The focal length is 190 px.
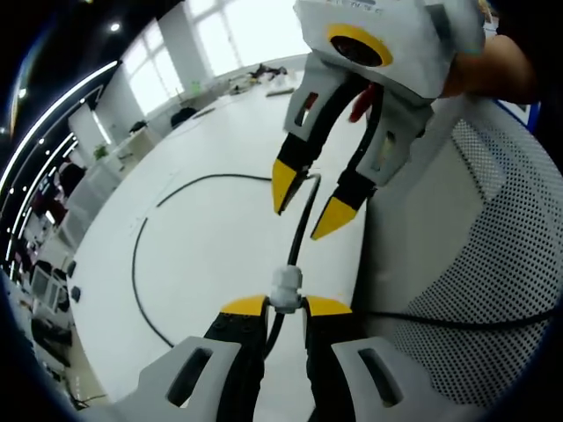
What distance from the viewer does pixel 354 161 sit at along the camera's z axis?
0.343 ft

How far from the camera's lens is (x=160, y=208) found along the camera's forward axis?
1.436 ft

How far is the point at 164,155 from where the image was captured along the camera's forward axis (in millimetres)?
732

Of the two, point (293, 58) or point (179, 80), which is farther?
point (179, 80)

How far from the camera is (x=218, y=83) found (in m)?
1.920

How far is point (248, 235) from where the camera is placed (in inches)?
12.28

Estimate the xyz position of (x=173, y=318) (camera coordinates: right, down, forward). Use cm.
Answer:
(-18.3, 17.6, 23.2)

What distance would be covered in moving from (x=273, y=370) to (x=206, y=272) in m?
0.187

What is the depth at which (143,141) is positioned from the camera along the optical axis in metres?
2.543

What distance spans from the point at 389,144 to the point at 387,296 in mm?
179

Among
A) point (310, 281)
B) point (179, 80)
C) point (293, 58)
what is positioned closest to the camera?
point (310, 281)

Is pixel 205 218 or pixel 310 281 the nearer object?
pixel 310 281

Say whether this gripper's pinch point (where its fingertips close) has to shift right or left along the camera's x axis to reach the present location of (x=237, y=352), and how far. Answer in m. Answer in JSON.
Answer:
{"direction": "left", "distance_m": 0.020}

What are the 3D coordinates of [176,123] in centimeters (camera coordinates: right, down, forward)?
(-89.6, -73.9, 122.9)

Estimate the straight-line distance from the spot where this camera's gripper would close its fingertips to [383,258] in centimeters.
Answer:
17.0

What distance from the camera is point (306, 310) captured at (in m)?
0.088

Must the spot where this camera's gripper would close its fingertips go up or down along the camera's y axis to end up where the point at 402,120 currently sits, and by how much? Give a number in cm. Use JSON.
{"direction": "up", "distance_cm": 10.8}

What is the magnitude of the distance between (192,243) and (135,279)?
0.603 feet

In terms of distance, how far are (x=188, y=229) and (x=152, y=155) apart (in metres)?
0.797

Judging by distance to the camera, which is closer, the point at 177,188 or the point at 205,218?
the point at 205,218

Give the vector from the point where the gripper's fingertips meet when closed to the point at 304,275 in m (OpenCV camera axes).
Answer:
(0.024, 0.028, 0.129)

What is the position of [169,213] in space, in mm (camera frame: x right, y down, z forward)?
(-295, 1, 413)

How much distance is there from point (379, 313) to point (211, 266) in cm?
25.8

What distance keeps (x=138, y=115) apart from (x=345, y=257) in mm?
4725

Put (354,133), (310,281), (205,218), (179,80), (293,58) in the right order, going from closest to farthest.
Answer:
(310,281), (205,218), (354,133), (293,58), (179,80)

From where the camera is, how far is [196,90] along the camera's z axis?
216.1 centimetres

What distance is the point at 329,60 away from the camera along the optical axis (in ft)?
0.268
